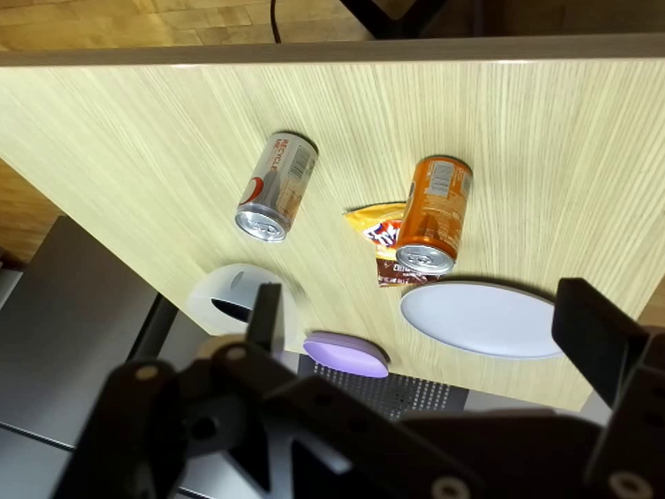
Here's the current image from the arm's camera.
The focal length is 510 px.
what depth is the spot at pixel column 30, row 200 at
2.523 meters
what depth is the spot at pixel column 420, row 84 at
0.404 meters
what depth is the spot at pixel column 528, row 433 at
0.094 meters
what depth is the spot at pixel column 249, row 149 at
0.546 meters
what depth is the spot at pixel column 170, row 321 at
1.962 meters
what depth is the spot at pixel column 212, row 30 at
1.197 meters
